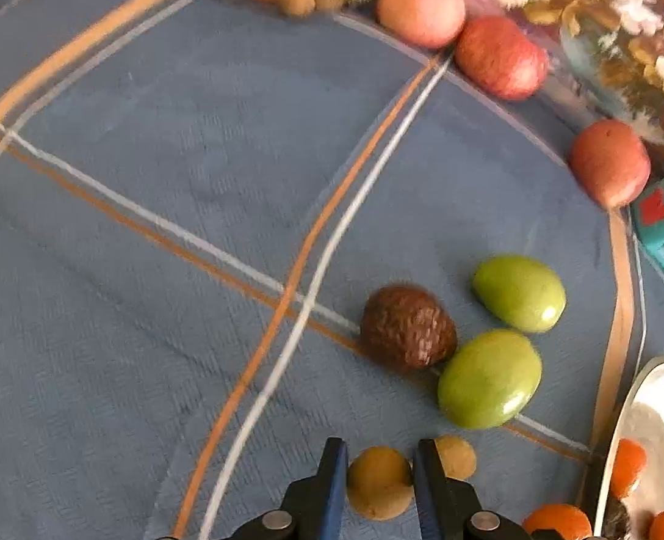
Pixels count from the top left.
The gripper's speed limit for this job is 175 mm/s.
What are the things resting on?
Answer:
They are resting on a blue cloth with orange and white stripes.
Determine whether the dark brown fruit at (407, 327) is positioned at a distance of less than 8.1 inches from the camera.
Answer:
Yep.
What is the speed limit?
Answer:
The speed limit is 175 mm/s.
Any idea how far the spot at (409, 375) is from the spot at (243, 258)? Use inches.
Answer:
3.5 inches.
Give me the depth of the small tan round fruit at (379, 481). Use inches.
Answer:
4.2 inches.
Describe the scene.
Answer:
A gripper reaches over a striped blue cloth, with a small tan round item between its fingers. Nearby are two green fruits and a dark brown wrinkled one, with reddish round fruits towards the top right. A metal dish with orange items is partly visible at the right edge.
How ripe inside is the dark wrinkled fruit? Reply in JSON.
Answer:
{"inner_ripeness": null, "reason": "can't tell from the photo"}
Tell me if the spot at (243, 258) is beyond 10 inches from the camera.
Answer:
Nope.
